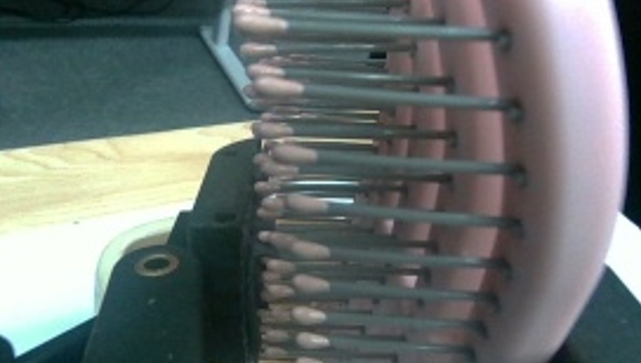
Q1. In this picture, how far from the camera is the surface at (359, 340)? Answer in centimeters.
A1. Approximately 7.5 cm.

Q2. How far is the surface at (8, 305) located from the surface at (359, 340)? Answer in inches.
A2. Approximately 8.6 in.

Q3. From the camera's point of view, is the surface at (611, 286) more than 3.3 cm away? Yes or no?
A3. Yes.

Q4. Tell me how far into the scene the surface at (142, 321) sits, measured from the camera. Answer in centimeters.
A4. Approximately 6.1 cm.

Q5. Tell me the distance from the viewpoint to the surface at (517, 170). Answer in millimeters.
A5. Approximately 58 mm.

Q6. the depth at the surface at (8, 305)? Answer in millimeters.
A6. Approximately 229 mm.

